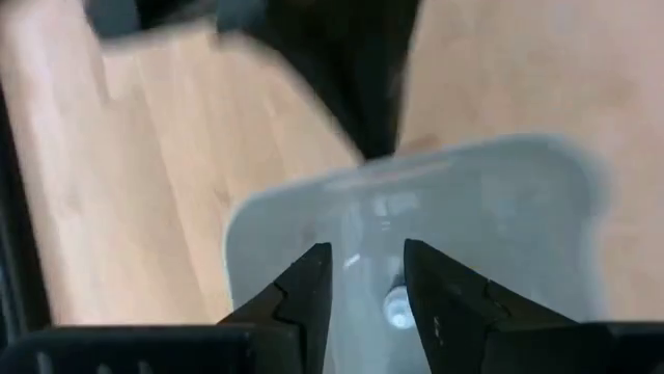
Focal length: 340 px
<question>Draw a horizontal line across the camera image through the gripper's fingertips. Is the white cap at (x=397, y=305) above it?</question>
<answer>no</answer>
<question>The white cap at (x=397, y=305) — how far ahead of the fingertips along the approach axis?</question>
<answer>0.064 m</answer>
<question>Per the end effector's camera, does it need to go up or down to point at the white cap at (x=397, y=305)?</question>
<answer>down</answer>
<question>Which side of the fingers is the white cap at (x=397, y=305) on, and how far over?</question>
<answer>right by 0.026 m</answer>
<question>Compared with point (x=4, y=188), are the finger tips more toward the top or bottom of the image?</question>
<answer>bottom</answer>
